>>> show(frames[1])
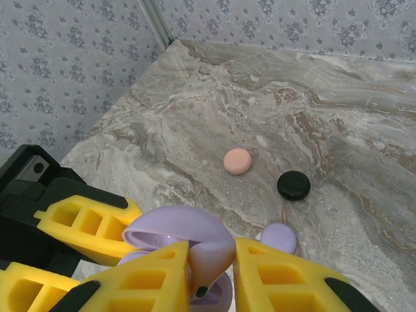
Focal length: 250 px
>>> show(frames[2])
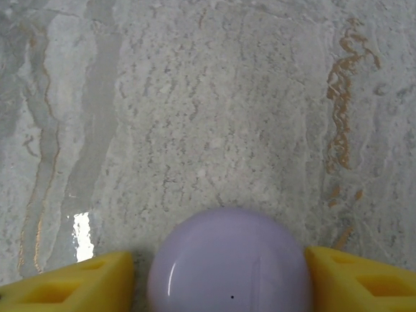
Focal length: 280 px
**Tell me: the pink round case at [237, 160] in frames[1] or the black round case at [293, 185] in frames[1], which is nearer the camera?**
The black round case

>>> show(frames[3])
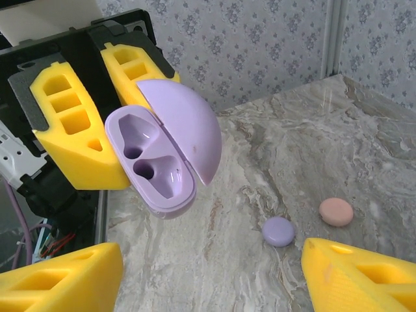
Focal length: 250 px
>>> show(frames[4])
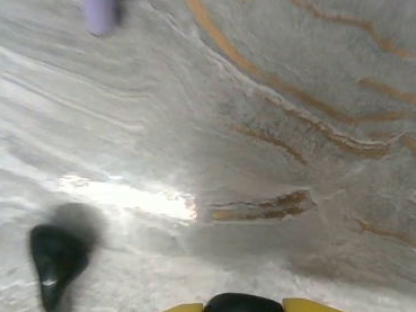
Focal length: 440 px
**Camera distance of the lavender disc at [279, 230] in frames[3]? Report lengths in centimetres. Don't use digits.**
Thirty-nine centimetres

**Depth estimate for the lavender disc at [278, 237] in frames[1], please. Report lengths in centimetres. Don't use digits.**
Thirty-five centimetres

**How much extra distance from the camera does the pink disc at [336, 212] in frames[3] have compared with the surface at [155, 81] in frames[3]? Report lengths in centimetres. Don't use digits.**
Twenty-nine centimetres

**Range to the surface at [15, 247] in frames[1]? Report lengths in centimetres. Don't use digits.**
Twelve centimetres

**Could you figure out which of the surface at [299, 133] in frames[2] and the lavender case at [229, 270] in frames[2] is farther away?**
The surface at [299, 133] in frames[2]

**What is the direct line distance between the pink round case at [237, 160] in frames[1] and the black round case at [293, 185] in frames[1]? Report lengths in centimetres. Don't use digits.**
Ten centimetres

